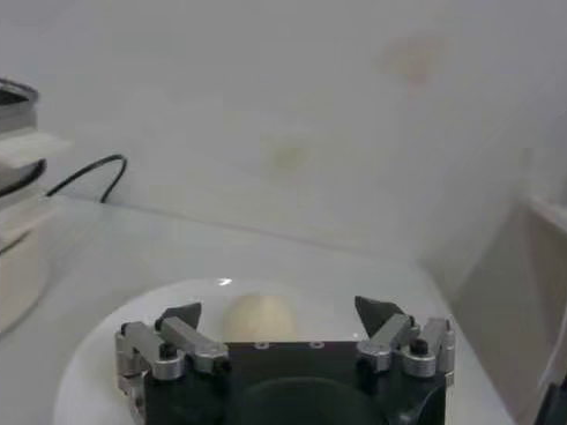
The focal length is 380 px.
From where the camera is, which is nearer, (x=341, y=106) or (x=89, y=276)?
(x=89, y=276)

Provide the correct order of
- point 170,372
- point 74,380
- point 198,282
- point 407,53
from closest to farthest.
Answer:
point 170,372, point 74,380, point 198,282, point 407,53

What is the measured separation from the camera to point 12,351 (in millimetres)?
362

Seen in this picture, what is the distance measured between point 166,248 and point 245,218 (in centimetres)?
13.9

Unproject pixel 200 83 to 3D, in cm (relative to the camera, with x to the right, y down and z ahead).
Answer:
(-12.6, -19.4, 57.2)

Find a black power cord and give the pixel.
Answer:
(107,158)

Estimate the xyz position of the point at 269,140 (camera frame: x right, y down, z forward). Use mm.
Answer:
(-23, -112, 598)

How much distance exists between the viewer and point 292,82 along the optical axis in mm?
566

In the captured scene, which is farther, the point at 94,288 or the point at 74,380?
the point at 94,288

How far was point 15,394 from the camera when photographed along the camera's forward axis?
322 mm

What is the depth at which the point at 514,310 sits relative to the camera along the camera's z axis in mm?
685

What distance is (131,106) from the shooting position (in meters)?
0.593

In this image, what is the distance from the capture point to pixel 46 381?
317 millimetres

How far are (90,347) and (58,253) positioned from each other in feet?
0.733

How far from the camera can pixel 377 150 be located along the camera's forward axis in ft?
1.959

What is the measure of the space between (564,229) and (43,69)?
2.744 feet

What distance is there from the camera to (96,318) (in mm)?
432

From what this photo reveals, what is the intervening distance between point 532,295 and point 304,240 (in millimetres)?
394
